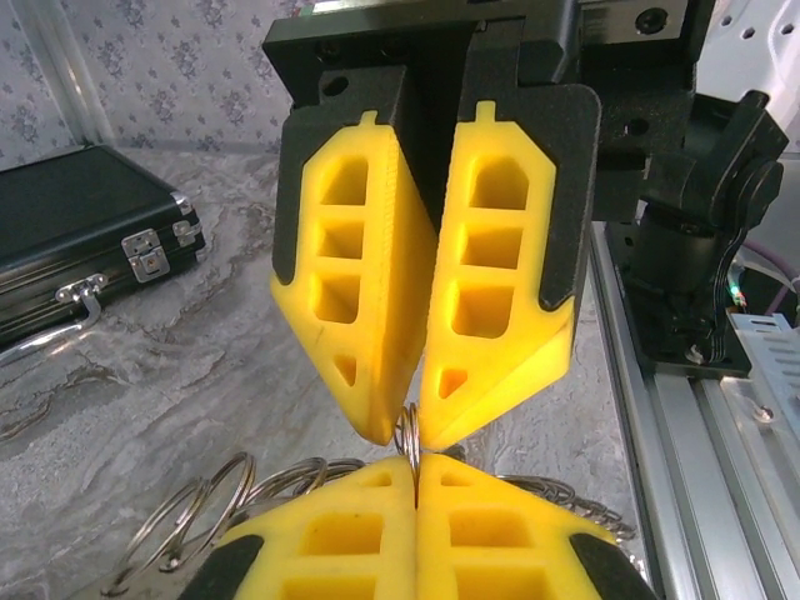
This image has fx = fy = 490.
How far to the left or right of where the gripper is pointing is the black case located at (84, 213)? 26.1 cm left.
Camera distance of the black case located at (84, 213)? 38.7 cm.
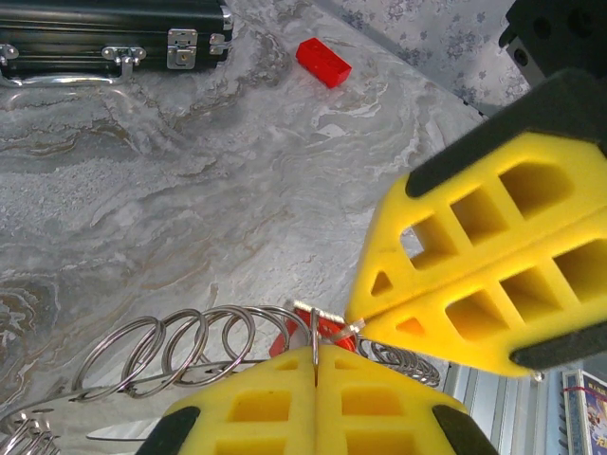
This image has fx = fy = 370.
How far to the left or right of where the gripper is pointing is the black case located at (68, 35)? 19.6 cm left.
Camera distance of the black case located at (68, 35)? 29.5 cm.
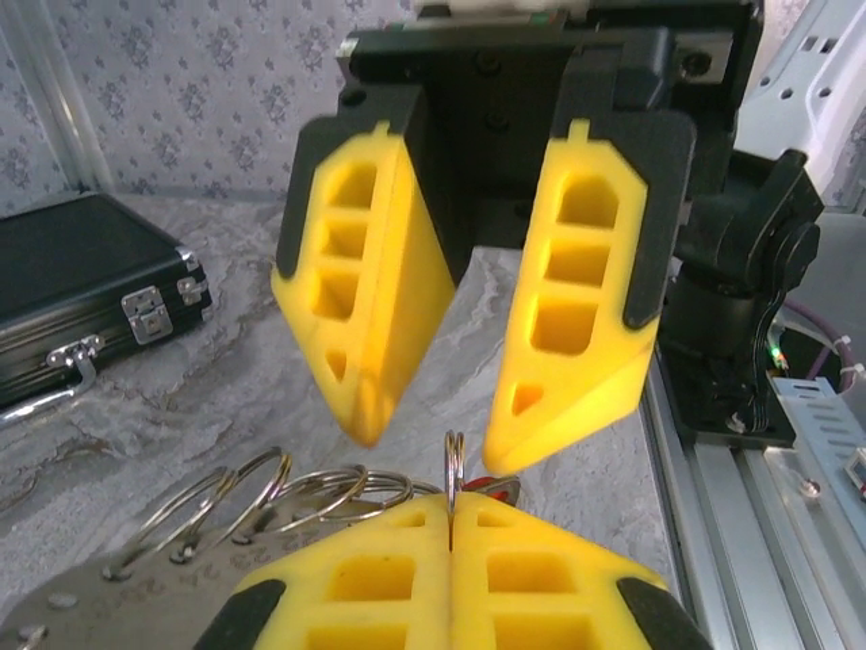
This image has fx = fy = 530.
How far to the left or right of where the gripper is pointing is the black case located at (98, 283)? 24.3 cm left.
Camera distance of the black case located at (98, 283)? 36.8 cm.
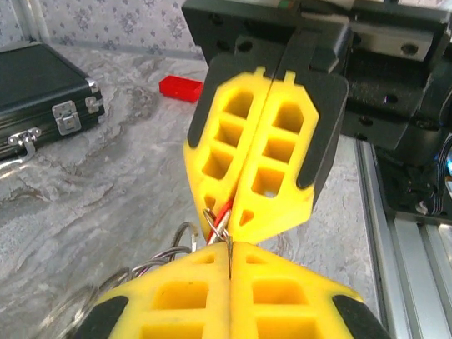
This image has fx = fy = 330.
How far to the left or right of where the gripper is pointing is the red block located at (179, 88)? 7.4 cm left.
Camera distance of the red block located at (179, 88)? 51.0 cm.
